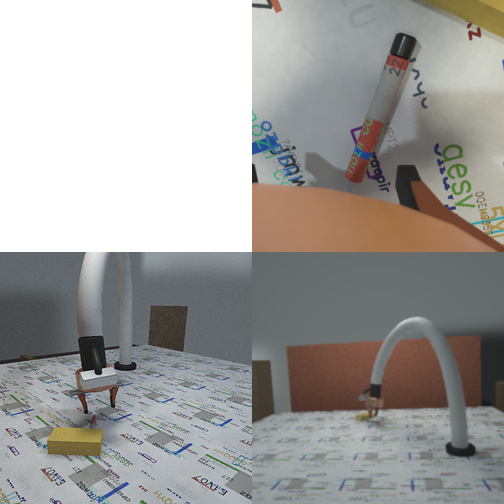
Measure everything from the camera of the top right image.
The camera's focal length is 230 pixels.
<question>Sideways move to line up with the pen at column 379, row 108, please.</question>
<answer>Right 2.2 cm.</answer>
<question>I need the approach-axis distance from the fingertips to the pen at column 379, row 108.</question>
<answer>2.2 cm.</answer>
